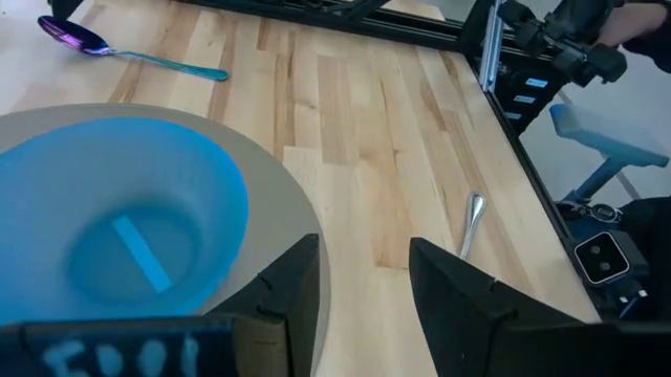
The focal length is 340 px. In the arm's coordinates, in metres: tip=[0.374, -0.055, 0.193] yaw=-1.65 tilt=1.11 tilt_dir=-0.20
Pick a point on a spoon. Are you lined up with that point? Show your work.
Spoon: pixel (68, 32)
Going straight down, the gripper lands: below the picture
Gap right in the picture: about -0.284 m
Gap up in the picture: about 0.317 m
Picture right, in the arm's axes = (cos(yaw), sin(yaw)) = (cos(-1.65), sin(-1.65)) = (-0.079, -0.997)
Picture up, in the arm's axes = (-sin(yaw), cos(yaw)) = (0.997, -0.079)
Move = gap right * picture right + gap up * picture up = -0.284 * (-0.079, -0.997) + 0.317 * (0.997, -0.079) = (0.338, 0.258) m
Target = tip + move = (0.374, -0.055) + (0.338, 0.258) = (0.712, 0.203) m
Distance to move = sqrt(0.338^2 + 0.258^2) = 0.425 m
Lined up (within 0.02 m)? 0.425 >= 0.02, so no
